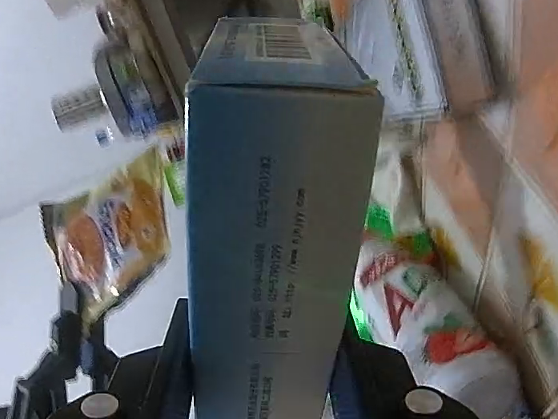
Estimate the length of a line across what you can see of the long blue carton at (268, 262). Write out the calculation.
Actual span ≈ 2.9 cm
Edge pixels: (188, 261), (355, 264)
Span in the image = √((355 − 188)² + (264 − 261)²) = 167 px
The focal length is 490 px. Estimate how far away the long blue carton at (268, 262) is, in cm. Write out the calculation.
Distance = focal length × actual span ÷ span in the image = 490 × 2.9 ÷ 167 = 8.5 cm
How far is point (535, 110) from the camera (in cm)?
15.5
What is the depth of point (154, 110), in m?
1.230
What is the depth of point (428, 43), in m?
0.187
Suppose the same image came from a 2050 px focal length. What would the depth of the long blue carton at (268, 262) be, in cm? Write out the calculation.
Distance = focal length × actual span ÷ span in the image = 2050 × 2.9 ÷ 167 = 35.6 cm
